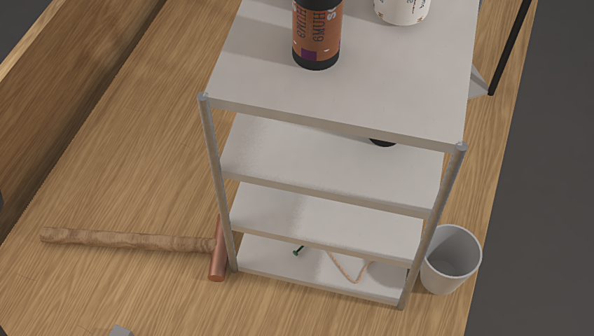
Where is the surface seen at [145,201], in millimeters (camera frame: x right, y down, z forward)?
(-256, 57, 1087)

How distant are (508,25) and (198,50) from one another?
24.90 inches

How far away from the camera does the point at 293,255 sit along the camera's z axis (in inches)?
39.97

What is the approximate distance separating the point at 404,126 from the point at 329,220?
0.285m

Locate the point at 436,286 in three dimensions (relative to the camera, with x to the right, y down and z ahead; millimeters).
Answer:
(208, 178, 966)

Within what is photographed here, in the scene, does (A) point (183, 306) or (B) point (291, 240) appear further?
(A) point (183, 306)

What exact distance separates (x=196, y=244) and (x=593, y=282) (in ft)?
3.843

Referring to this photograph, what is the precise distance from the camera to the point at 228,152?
31.05 inches

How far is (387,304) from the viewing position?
989mm

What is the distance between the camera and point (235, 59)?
688 millimetres

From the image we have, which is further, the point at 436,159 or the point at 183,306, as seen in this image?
the point at 183,306

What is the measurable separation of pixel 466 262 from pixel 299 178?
1.170 feet

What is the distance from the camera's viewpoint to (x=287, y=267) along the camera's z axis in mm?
1005

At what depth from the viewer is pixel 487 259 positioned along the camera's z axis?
172.9 cm

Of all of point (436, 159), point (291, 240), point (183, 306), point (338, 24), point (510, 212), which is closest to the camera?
point (338, 24)

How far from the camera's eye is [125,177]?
3.653 ft

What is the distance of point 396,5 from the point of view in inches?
27.02

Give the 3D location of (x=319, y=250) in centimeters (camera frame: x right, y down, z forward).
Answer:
(3.5, 13.1, 102.0)

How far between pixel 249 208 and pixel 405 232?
219 mm

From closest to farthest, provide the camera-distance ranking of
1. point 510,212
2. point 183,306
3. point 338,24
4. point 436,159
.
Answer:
point 338,24
point 436,159
point 183,306
point 510,212

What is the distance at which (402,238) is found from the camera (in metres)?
0.879

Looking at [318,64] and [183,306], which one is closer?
[318,64]

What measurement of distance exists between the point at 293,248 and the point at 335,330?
14.4cm
